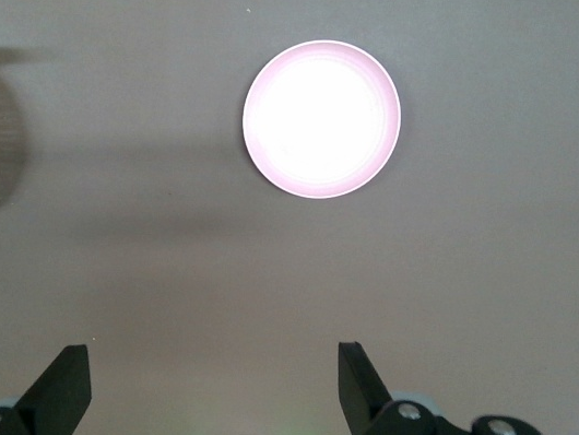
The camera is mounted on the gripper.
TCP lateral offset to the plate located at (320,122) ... Right by 0.116 m.
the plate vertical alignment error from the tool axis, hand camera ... Up by 0.109 m.
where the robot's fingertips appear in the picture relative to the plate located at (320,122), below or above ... Below.
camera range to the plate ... 0.545 m.
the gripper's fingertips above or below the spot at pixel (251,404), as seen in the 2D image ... Above.
